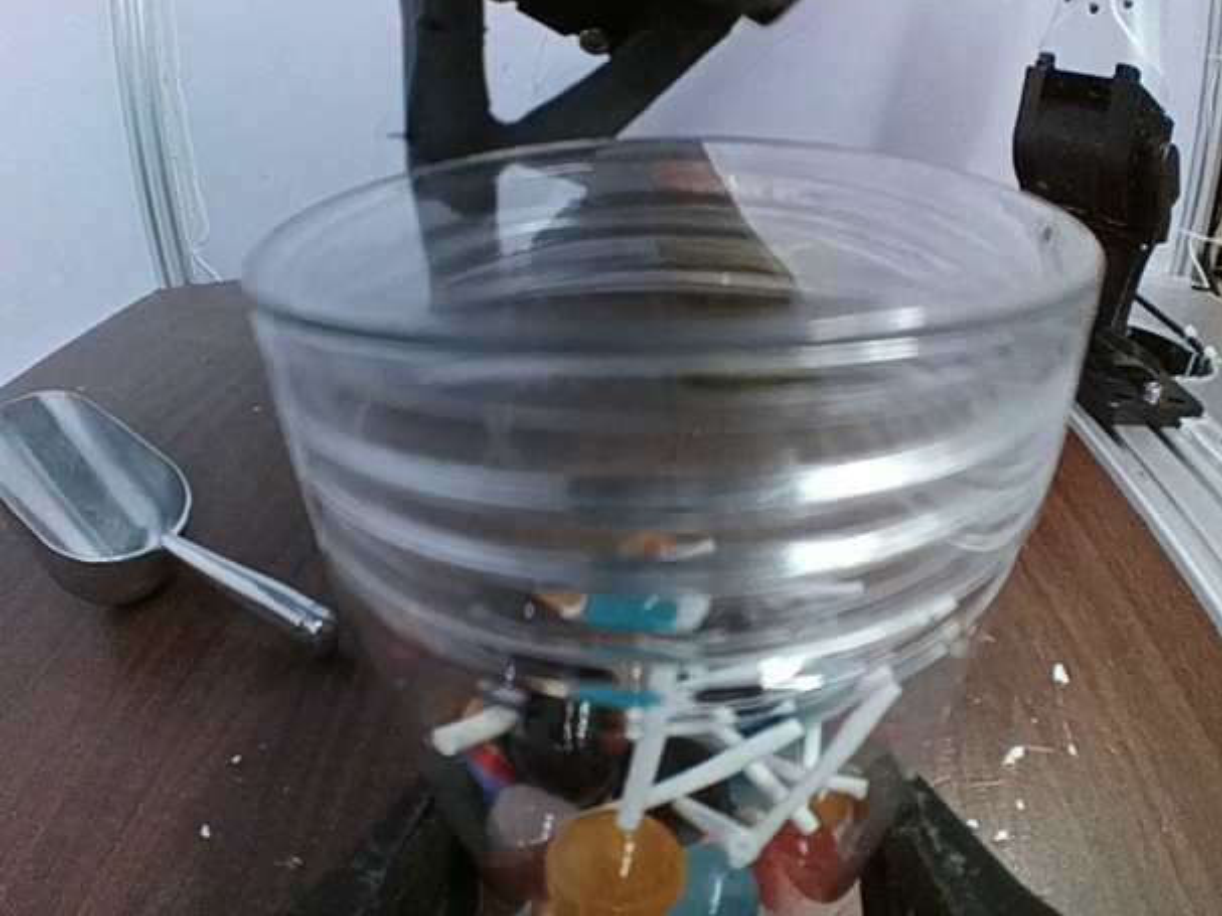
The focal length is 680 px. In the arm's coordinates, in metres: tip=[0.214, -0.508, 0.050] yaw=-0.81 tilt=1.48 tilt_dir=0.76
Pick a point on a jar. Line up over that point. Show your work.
Jar: at (659, 703)
Going straight down, the gripper lands at: (672, 901)
Gap right in the image ≈ 0.001 m
Gap up in the image ≈ -0.025 m, ignoring height (the point only appears above the landing spot because of the viewpoint)
Image right, in the arm's axes = (cos(yaw), sin(yaw)) = (cos(-0.81), sin(-0.81)) = (0.689, -0.724)
Image up, in the arm's axes = (-sin(yaw), cos(yaw)) = (0.724, 0.689)
Move = gap right * image right + gap up * image up = 0.001 * (0.689, -0.724) + (-0.025) * (0.724, 0.689) = (-0.017, -0.018) m
New position = tip + move = (0.214, -0.508) + (-0.017, -0.018) = (0.197, -0.526) m
Distance to move = sqrt((-0.017)^2 + (-0.018)^2) = 0.025 m
Lined up before the move (within 0.02 m)? 0.025 >= 0.02, so no
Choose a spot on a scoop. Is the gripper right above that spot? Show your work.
Scoop: at (105, 502)
Going straight down, the gripper lands at: (672, 901)
Gap right in the image ≈ -0.195 m
Gap up in the image ≈ 0.093 m
Image right, in the arm's axes = (cos(yaw), sin(yaw)) = (cos(-0.81), sin(-0.81)) = (0.689, -0.724)
Image up, in the arm's axes = (-sin(yaw), cos(yaw)) = (0.724, 0.689)
Move = gap right * image right + gap up * image up = -0.195 * (0.689, -0.724) + 0.093 * (0.724, 0.689) = (-0.067, 0.205) m
New position = tip + move = (0.214, -0.508) + (-0.067, 0.205) = (0.147, -0.303) m
Distance to move = sqrt((-0.067)^2 + 0.205^2) = 0.216 m
Lined up (within 0.02 m)? 0.216 >= 0.02, so no
